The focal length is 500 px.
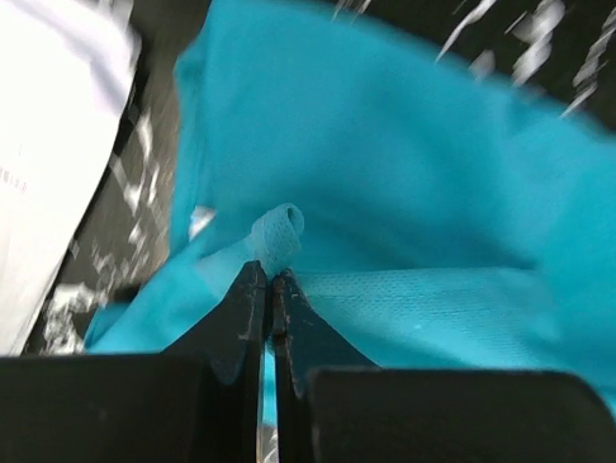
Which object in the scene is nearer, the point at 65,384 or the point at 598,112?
the point at 65,384

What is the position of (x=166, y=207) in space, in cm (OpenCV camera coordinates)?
(-7.0, -1.2, 24.2)

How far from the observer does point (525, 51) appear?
21.0 cm

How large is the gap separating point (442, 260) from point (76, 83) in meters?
0.187

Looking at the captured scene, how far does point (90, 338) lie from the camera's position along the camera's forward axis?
0.267 metres

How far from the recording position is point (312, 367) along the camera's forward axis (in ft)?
0.253

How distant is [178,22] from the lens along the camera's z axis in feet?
0.699

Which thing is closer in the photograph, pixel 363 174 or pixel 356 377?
pixel 356 377

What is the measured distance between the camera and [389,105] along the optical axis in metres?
0.218

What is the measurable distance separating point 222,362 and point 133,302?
0.197 m

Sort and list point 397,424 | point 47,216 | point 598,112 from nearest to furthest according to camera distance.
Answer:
1. point 397,424
2. point 598,112
3. point 47,216

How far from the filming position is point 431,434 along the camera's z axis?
3.2cm

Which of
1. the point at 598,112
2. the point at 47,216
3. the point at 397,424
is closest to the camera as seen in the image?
the point at 397,424

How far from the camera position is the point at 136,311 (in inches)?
9.94

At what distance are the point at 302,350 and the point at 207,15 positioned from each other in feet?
0.580

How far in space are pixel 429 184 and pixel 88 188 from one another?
0.533 ft

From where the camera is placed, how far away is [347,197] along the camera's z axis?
23.1 centimetres

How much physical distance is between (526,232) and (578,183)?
3.0cm

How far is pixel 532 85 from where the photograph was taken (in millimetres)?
214

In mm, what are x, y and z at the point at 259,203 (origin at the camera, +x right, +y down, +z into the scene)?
(-23, -13, 232)

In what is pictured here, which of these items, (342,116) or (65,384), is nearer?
(65,384)

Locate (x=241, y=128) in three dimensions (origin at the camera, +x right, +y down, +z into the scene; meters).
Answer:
(-0.031, -0.047, 0.224)

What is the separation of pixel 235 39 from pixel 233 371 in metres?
0.176
